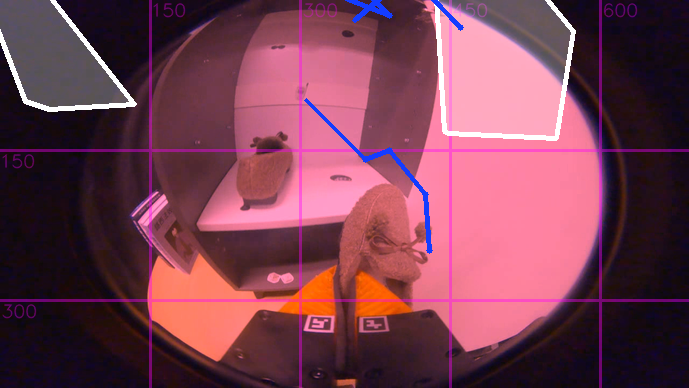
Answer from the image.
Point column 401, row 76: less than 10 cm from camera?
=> Nope.
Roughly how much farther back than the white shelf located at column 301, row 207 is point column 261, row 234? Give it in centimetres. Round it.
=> 19 cm.
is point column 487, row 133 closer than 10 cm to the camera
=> Nope.
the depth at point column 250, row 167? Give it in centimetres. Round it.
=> 18 cm.
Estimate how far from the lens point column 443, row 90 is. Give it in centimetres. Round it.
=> 18 cm.
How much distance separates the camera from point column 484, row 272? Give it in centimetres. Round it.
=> 15 cm.
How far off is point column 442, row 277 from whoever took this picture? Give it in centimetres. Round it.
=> 22 cm.
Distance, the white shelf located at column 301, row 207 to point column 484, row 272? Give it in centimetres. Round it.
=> 26 cm.
